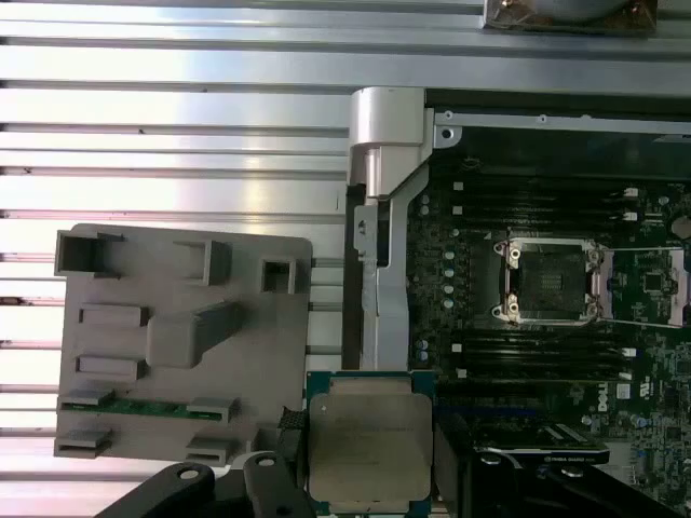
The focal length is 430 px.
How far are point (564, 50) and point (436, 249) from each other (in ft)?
0.752

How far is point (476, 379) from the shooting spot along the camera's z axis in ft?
1.218

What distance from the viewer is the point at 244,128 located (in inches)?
15.35

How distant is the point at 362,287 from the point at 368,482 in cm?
22.8

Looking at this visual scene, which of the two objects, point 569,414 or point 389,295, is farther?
point 569,414

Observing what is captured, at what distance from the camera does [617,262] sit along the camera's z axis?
375mm

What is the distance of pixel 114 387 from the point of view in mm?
380

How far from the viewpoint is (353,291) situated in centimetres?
37.2

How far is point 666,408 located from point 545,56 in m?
0.338

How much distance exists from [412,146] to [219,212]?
0.731 ft

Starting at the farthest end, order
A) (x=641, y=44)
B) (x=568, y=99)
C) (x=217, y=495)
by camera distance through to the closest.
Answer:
(x=641, y=44) > (x=568, y=99) > (x=217, y=495)

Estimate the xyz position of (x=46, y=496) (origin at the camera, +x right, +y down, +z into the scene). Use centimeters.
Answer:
(-27.2, 21.2, 38.8)

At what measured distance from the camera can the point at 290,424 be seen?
14.2cm

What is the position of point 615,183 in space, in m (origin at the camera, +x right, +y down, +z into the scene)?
(0.239, -0.072, 0.373)

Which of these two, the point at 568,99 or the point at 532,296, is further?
the point at 532,296

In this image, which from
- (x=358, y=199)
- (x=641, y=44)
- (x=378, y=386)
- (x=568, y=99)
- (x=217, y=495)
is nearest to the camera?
(x=217, y=495)

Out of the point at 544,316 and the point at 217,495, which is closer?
the point at 217,495

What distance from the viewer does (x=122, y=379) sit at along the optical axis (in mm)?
369

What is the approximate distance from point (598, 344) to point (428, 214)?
18.8 centimetres

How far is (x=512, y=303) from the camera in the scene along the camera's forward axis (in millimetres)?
372

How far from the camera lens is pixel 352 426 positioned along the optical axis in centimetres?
14.9

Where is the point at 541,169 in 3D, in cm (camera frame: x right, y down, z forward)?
(16.5, -8.0, 35.6)

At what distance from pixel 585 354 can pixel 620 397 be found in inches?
2.01
